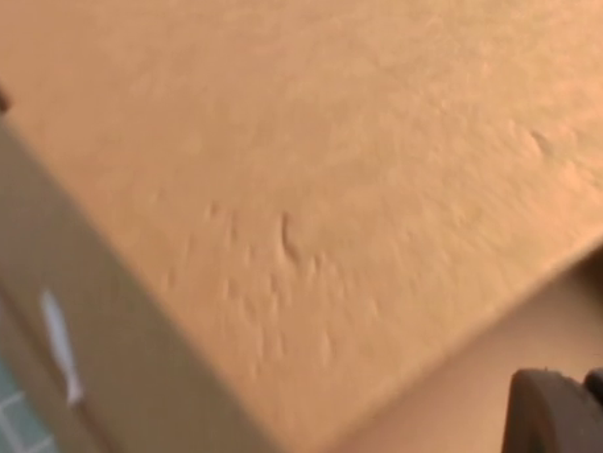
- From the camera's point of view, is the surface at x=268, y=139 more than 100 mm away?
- yes
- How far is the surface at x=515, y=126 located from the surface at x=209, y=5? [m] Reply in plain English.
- A string stretched from the surface at x=515, y=126 to the surface at x=209, y=5 would measure 0.110 m.
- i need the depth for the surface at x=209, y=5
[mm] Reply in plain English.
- The depth of the surface at x=209, y=5 is 275 mm.
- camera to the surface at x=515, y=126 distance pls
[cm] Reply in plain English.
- Relative to the camera, the surface at x=515, y=126 sits at a depth of 24.5 cm.
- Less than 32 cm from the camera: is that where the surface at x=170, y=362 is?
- yes
